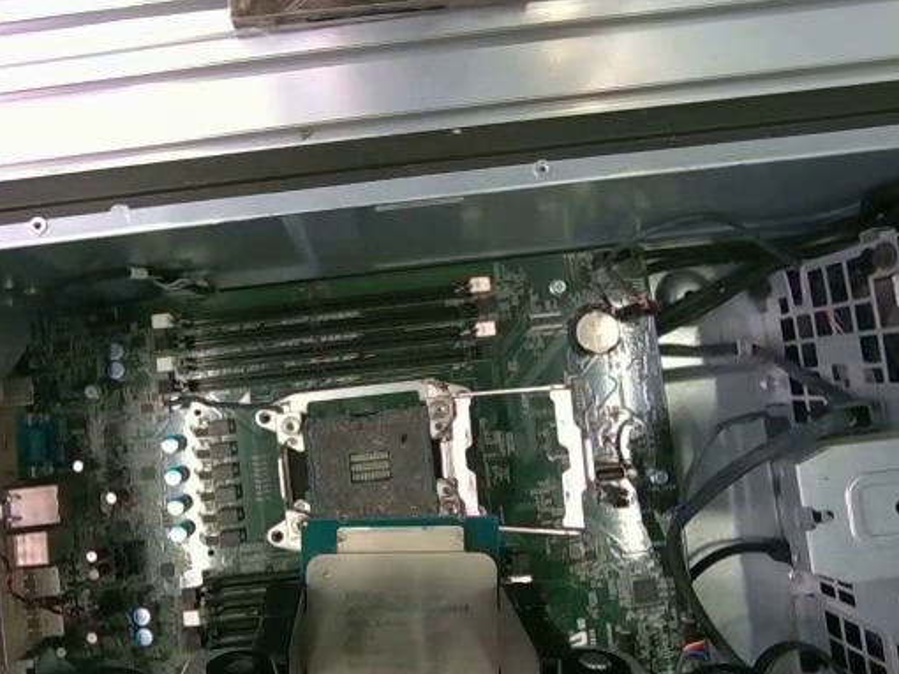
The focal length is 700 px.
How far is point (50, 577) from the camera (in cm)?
31.3
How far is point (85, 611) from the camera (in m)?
0.320
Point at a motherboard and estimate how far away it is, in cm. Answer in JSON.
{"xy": [191, 422], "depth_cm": 33.2}
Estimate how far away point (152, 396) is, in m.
0.334
